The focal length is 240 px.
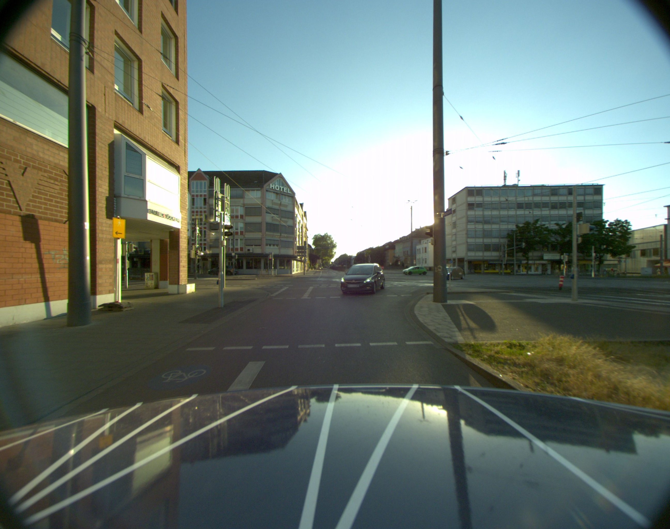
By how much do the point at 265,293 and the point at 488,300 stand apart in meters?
11.5

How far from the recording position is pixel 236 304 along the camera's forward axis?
10161mm

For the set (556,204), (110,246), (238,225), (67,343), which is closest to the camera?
(67,343)

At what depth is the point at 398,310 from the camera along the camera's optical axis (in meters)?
8.37

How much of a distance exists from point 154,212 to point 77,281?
4728 mm

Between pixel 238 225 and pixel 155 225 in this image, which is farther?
pixel 238 225

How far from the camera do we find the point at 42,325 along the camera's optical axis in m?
6.14

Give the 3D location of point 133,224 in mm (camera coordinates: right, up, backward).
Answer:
(-7938, 1689, -9222)

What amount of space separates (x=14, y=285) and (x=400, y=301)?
1161cm

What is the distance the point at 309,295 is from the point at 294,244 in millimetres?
35890

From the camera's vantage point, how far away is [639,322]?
20.5ft

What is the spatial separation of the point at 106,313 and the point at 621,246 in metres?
71.4

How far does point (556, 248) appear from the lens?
5237cm

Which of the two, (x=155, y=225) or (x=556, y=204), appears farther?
(x=556, y=204)

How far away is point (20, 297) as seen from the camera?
5.71 meters

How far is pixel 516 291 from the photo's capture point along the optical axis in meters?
14.3

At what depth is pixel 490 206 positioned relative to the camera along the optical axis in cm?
5255

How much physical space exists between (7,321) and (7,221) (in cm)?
232

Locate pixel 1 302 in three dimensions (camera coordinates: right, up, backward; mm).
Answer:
(-7647, -799, -5378)

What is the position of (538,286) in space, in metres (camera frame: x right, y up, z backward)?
(14.92, -1.45, -17.32)

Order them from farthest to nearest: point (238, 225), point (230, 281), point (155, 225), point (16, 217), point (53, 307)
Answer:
point (238, 225) > point (230, 281) > point (155, 225) > point (53, 307) > point (16, 217)

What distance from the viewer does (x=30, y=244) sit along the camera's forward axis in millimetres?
5910
